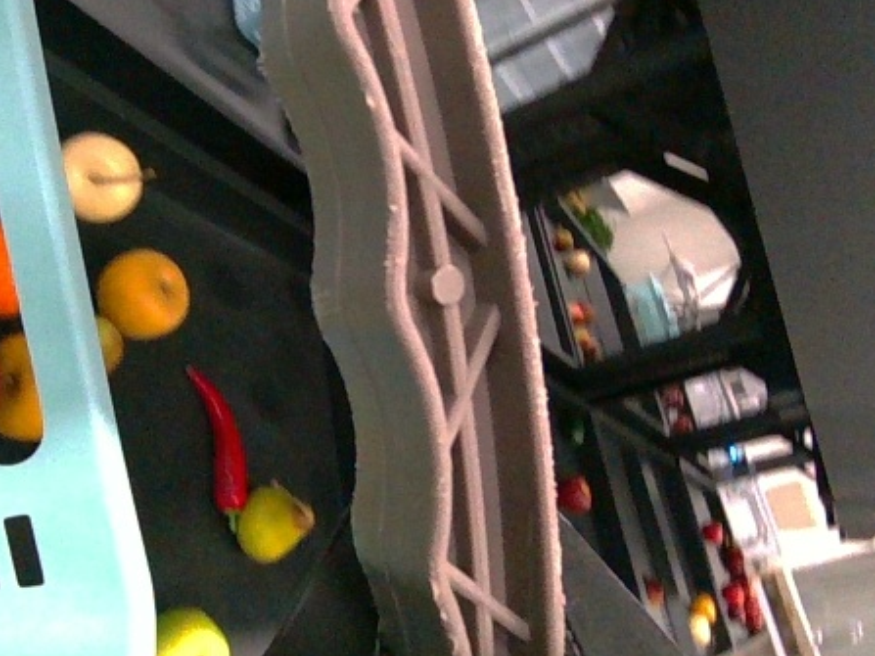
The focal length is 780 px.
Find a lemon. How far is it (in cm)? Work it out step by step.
Position in the image: (275, 519)
Endpoints: (248, 556), (292, 495)
Size in the image = sqrt((292 - 248)^2 + (556 - 495)^2) = 75 px
Real size ≈ 7.1 cm
Depth = focal length * real size / size in the image = 780 * 7.1 / 75 = 73.8 cm
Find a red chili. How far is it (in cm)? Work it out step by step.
Position in the image: (230, 486)
Endpoints: (209, 381), (237, 511)
Size in the image = sqrt((237 - 209)^2 + (511 - 381)^2) = 133 px
Real size ≈ 13.3 cm
Depth = focal length * real size / size in the image = 780 * 13.3 / 133 = 78.0 cm
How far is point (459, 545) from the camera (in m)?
0.066
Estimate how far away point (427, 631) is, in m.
0.063
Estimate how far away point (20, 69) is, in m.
0.249
